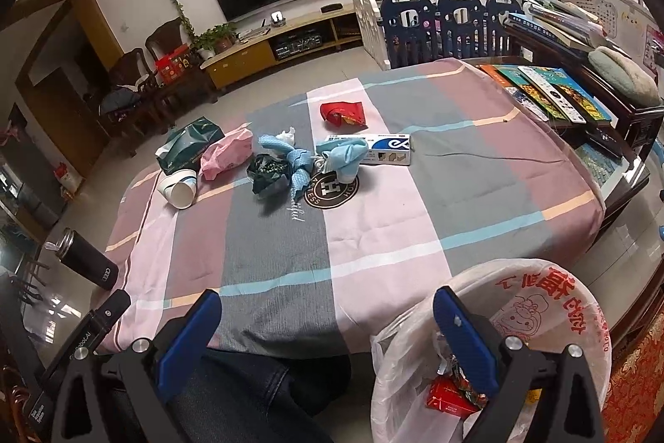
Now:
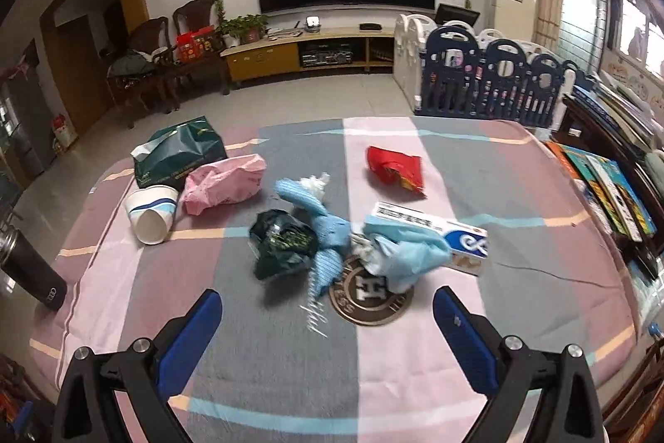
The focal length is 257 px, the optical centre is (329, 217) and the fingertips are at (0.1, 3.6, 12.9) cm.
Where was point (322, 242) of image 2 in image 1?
[293, 166]
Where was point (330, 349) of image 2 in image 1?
[307, 227]
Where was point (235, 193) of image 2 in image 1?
[236, 159]
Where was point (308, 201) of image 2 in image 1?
[281, 145]
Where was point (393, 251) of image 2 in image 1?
[330, 154]
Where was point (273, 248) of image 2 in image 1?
[262, 173]
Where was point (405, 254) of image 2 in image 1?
[337, 153]
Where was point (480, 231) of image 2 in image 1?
[404, 135]
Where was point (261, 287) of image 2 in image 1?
[261, 205]
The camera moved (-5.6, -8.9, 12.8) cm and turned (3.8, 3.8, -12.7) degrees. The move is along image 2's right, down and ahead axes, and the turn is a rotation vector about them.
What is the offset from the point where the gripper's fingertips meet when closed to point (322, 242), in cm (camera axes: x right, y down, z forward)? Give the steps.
Same point in image 1: (293, 166)
Lens distortion: small
Corrected for the turn = (293, 166) rotated by (-3.8, -3.8, 12.7) degrees = (286, 174)
Disparity in y = 174 - 242 = -68 px
Pixels from centre = 174 - 217 = -43 px
Depth = (focal length × move down - pixels from centre × move ahead) / disparity = (257 × (-8.9) - (-43) × 12.8) / (-68) = (-2287.3 - (-550.4)) / (-68) = -1736.9 / (-68) = 25.5 cm
Right of the camera = (x - centre x) × depth / focal length = (322 - 329) × 25.5 / 257 = -0.7 cm
Down from the camera = (y - centre y) × depth / focal length = (242 - 217) × 25.5 / 257 = 2.5 cm
From the fingertips = (right, down, depth) - fingertips = (-0.7, 2.5, 25.5) - (0.1, 3.6, 12.9) = (-0.8, -1.1, 12.6) cm
Is that point where the fingertips would close? no
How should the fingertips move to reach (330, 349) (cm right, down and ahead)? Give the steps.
Same point in image 1: (307, 227)
Lens distortion: too large to triangulate
Depth ≈ 20.4 cm
Right of the camera ≈ 0.1 cm
Down from the camera ≈ 11.6 cm
From the fingertips = (right, down, depth) - fingertips = (0.1, 11.6, 20.4) - (0.1, 3.6, 12.9) = (0.0, 8.0, 7.5) cm
Is that point where the fingertips would close? no
